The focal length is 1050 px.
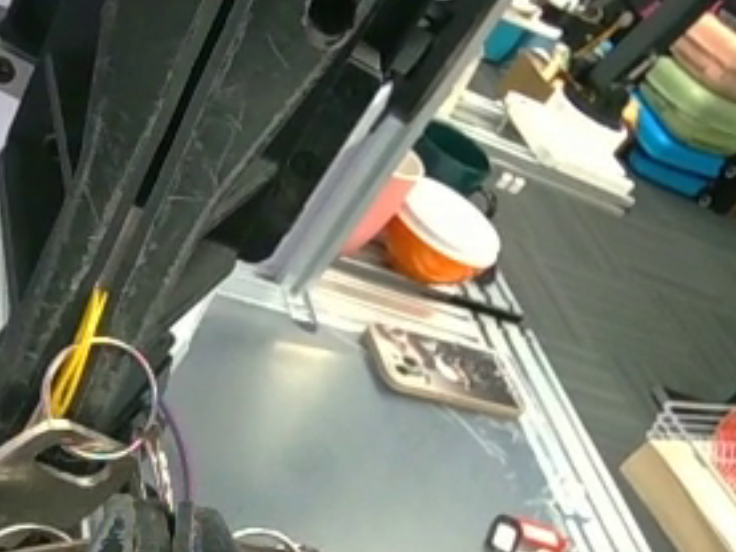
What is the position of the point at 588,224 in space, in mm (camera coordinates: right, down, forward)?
(788, -177, 4045)

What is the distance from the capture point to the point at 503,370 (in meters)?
0.959

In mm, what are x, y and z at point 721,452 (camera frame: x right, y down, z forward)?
(877, 451, 2761)

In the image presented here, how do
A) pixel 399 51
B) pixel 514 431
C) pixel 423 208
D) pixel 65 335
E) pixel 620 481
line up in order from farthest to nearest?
pixel 620 481 → pixel 423 208 → pixel 514 431 → pixel 399 51 → pixel 65 335

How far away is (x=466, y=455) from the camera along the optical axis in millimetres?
840

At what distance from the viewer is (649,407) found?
10.166ft

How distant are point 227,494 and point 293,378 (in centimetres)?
15.7

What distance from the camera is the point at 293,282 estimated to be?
884 millimetres

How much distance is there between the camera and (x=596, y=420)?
285.2 cm

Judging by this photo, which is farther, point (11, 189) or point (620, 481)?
point (620, 481)

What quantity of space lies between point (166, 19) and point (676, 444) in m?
2.710

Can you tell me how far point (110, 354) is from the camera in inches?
5.91

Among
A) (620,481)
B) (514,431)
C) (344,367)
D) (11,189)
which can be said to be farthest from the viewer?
(620,481)

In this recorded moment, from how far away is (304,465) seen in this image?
0.717 metres

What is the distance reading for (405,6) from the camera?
209 mm

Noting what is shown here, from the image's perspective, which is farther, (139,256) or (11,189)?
(11,189)

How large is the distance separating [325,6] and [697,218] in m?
4.858

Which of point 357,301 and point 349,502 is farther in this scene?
point 357,301

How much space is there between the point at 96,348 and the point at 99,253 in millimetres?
15

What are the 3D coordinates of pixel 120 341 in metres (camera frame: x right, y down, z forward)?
(-0.037, 0.010, 0.152)

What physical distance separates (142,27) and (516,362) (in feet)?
2.894

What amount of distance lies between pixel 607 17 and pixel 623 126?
160 millimetres

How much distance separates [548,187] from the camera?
1433 mm
